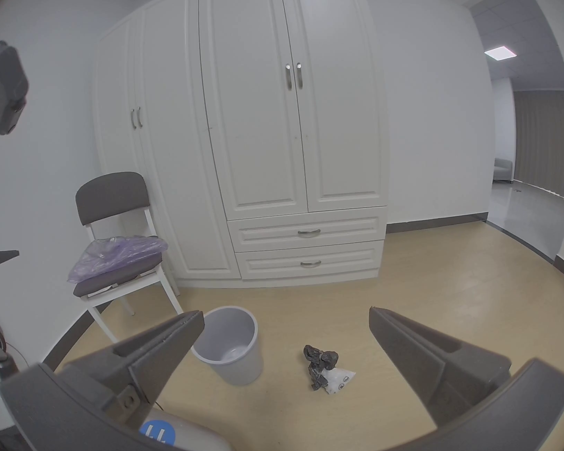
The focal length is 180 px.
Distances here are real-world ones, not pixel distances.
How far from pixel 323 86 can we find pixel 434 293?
115.4 centimetres

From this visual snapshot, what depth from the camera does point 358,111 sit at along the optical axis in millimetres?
648

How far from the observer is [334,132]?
69.1 centimetres

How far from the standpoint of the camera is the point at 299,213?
83.8cm

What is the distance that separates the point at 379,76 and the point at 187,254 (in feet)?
4.336

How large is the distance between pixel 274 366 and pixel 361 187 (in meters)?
0.840

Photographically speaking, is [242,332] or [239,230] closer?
[242,332]

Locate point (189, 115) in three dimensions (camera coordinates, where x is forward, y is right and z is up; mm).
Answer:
(680, -421, 496)

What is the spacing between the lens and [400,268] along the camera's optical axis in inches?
39.63

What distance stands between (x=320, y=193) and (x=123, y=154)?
1.076 meters

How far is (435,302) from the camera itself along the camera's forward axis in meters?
0.709

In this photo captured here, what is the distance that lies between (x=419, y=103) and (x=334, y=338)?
169.3 centimetres

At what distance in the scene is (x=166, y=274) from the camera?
0.986 meters

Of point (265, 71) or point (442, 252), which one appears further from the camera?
point (442, 252)

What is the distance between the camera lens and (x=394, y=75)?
37.76 inches

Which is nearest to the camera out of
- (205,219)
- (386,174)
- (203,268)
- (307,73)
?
(307,73)

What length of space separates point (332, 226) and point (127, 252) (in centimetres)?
88.5

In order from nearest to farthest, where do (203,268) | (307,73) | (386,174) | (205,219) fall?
(307,73) < (386,174) < (205,219) < (203,268)

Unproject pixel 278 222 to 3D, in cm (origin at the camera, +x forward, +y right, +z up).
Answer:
(86.2, -1.8, 1.3)

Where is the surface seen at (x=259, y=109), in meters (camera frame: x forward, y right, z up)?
(0.669, -0.092, 0.481)

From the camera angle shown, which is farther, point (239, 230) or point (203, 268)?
point (203, 268)

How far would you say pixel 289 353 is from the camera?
25.07 inches

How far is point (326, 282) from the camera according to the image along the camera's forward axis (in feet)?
3.271
